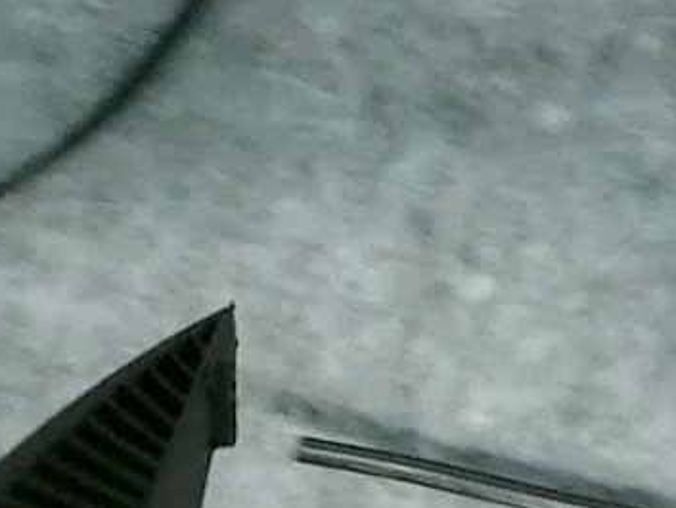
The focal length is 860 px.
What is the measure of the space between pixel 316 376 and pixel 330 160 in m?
0.04

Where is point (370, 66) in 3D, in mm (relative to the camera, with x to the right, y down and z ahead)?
(6, -36, 163)

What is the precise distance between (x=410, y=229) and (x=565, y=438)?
48mm

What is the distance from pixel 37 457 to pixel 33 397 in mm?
82

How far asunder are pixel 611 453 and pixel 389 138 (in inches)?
2.81

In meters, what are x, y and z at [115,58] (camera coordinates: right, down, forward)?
(-0.044, -0.038, 0.166)

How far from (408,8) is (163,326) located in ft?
0.26

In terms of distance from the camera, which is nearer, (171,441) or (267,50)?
(171,441)

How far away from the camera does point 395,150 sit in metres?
0.16

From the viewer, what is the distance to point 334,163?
16.5 cm

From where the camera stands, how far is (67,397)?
0.568 feet

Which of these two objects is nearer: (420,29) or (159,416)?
(159,416)

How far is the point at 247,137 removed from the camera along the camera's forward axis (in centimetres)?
16.6

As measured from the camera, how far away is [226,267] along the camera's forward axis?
0.17 m

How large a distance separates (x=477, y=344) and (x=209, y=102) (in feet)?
0.23

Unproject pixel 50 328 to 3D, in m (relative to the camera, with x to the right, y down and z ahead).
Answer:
(-0.058, 0.015, 0.172)

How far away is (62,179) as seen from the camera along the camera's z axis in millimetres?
169

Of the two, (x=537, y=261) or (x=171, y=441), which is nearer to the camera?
(x=171, y=441)

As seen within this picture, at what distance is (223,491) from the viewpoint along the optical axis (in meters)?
0.17

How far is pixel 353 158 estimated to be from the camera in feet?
0.54

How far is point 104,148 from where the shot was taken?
0.17 m
